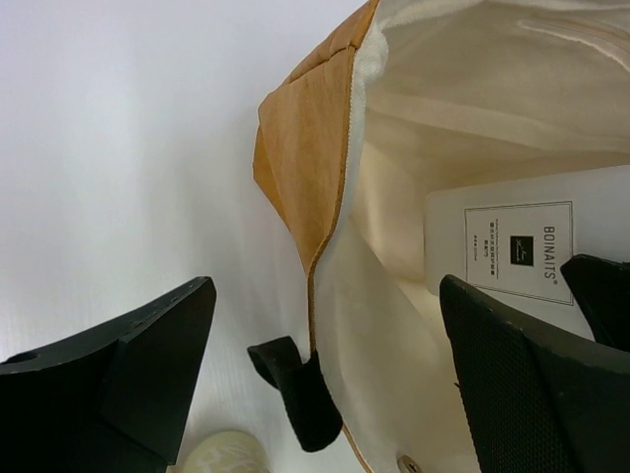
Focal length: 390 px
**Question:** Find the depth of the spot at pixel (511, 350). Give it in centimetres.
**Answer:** In this image, the depth of the spot at pixel (511, 350) is roughly 9.1 centimetres.

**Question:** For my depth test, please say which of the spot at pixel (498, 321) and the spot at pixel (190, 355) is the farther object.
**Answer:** Measured from the camera, the farther of the spot at pixel (498, 321) and the spot at pixel (190, 355) is the spot at pixel (190, 355).

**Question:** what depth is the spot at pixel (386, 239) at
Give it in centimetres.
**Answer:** Judging by eye, the spot at pixel (386, 239) is 39.7 centimetres from the camera.

